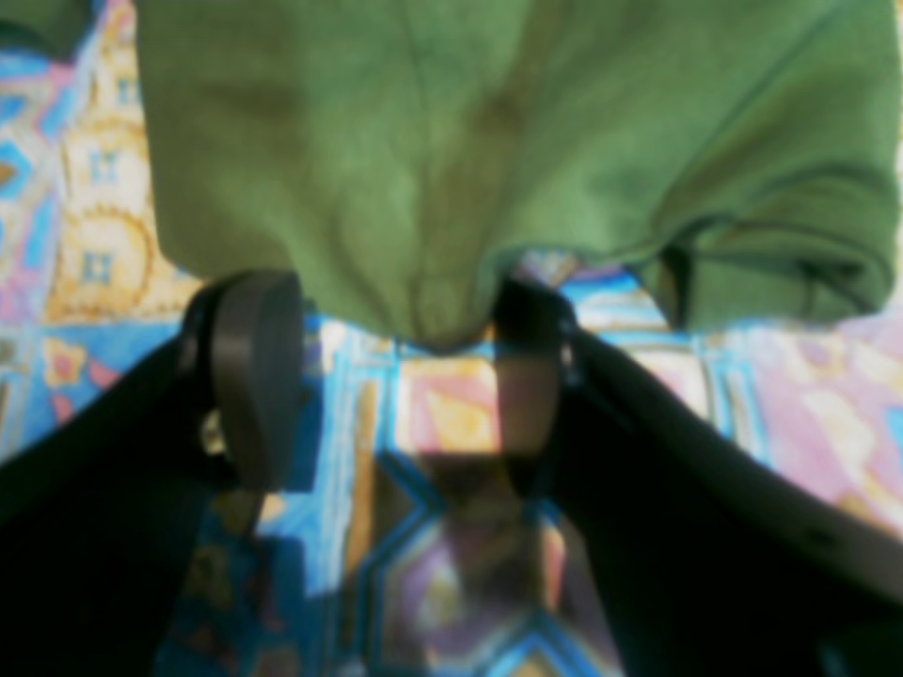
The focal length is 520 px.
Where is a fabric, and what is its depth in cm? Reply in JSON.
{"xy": [403, 139], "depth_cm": 12.6}
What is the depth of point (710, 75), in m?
0.100
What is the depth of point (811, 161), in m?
0.097
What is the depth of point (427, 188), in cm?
12.1
